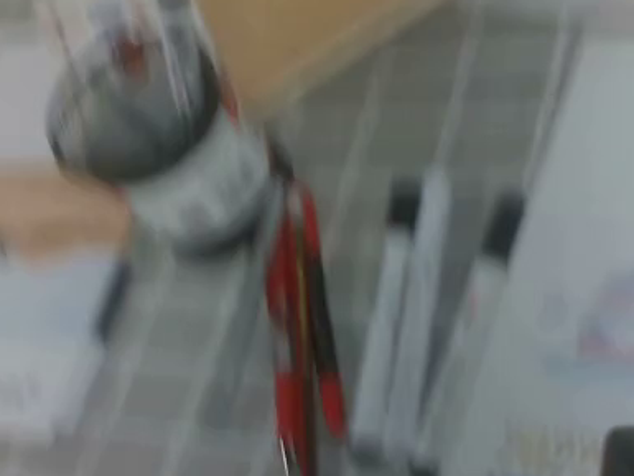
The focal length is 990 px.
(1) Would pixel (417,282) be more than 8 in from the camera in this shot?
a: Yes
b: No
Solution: a
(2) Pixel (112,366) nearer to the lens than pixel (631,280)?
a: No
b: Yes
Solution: a
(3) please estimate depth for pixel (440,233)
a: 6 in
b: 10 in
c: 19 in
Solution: c
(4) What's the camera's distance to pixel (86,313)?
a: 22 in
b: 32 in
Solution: a
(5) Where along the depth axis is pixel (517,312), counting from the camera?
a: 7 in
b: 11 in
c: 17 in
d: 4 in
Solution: c
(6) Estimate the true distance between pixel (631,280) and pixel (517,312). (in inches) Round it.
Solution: 2 in
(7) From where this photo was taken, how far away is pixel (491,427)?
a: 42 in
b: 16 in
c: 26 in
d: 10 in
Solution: b
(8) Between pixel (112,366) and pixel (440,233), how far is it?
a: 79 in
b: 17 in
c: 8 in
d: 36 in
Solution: c
